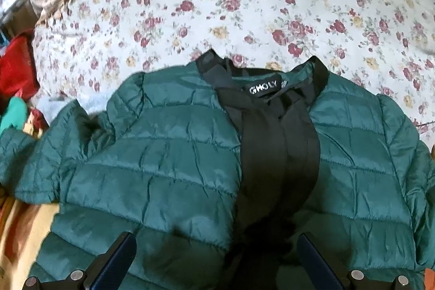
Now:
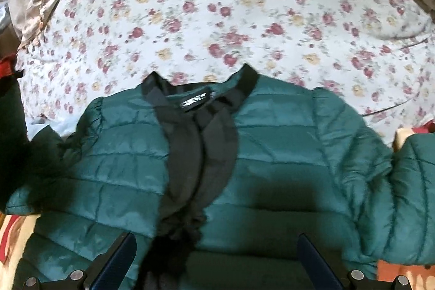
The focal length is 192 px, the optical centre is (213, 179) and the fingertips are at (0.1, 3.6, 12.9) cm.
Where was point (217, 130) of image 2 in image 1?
[295, 124]
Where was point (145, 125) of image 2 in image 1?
[204, 108]
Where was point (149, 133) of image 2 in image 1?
[210, 118]
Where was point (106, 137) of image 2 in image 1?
[150, 118]
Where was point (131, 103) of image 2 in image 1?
[184, 80]
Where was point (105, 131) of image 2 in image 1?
[148, 111]
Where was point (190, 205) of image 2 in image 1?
[275, 209]
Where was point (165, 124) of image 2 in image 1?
[231, 109]
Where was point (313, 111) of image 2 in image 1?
[382, 118]
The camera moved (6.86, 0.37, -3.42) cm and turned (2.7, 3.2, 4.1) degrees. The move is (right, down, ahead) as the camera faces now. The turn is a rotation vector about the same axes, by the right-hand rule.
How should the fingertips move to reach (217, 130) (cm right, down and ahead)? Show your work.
In image 1: (295, 124)
Lens distortion: too large to triangulate
Estimated depth ≈ 22.7 cm
Right of the camera = (x - centre x) * depth / focal length = (217 - 213) * 22.7 / 192 = 0.5 cm
Down from the camera = (y - centre y) * depth / focal length = (130 - 179) * 22.7 / 192 = -5.8 cm
Offset = (right, down, depth) - fingertips = (0.5, -5.8, 22.7) - (0.1, 3.6, 12.9) = (0.4, -9.4, 9.8) cm
Between the fingers? no
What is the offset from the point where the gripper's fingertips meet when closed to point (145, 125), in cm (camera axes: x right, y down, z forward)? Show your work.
In image 1: (204, 108)
Lens distortion: too large to triangulate
Estimated depth ≈ 25.5 cm
Right of the camera ≈ -9.7 cm
Down from the camera ≈ -7.6 cm
Offset = (right, down, depth) - fingertips = (-9.7, -7.6, 25.5) - (0.1, 3.6, 12.9) = (-9.8, -11.2, 12.6) cm
Between the fingers? no
